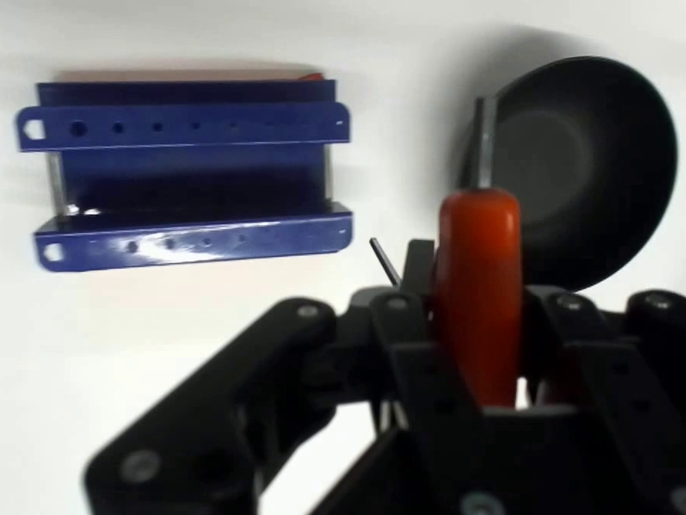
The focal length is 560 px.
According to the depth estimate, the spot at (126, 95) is 15.3 inches from the camera.
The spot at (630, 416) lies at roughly 3.4 inches from the camera.
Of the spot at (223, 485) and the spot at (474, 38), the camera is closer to the spot at (223, 485).
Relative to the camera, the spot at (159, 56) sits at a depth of 15.9 inches.
